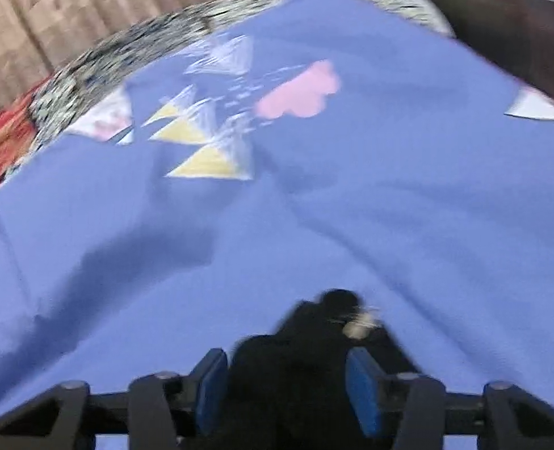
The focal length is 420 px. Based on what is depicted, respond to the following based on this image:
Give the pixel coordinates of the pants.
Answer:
(328, 310)

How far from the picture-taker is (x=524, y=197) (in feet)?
0.875

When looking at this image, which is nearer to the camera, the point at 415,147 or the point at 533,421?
the point at 533,421

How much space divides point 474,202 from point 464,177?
0.084 ft

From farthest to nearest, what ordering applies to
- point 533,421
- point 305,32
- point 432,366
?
point 305,32 > point 432,366 > point 533,421

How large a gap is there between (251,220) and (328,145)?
92mm

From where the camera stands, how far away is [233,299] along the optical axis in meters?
0.310

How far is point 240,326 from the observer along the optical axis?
29.0 centimetres

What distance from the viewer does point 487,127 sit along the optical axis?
0.313 metres

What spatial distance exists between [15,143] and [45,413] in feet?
1.888

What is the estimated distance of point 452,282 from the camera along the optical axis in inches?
9.98

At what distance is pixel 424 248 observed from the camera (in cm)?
28.0

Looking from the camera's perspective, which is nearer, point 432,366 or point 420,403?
point 420,403

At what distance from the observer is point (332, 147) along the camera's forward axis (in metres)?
0.355

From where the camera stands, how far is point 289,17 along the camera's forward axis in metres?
0.429

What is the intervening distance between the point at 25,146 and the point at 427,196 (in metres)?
0.509

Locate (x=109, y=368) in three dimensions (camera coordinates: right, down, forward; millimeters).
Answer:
(-134, 112, 302)

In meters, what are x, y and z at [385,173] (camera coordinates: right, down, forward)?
(0.086, -0.042, 0.329)
